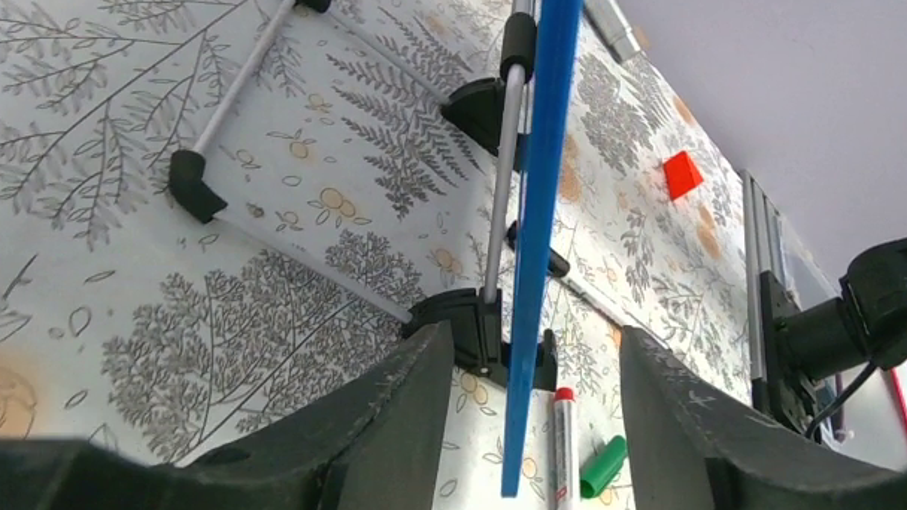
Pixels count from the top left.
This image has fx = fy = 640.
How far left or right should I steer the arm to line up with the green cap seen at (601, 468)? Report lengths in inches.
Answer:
1.2 inches right.
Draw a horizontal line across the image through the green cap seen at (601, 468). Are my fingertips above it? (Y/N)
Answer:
Y.
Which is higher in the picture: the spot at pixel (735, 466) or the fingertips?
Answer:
The fingertips are higher in the picture.
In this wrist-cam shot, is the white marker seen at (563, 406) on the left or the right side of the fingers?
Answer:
Hmm, right.
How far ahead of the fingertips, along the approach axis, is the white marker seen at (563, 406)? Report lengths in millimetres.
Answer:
About 62 millimetres, forward only.
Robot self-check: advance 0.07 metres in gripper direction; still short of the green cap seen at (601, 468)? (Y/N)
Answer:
N
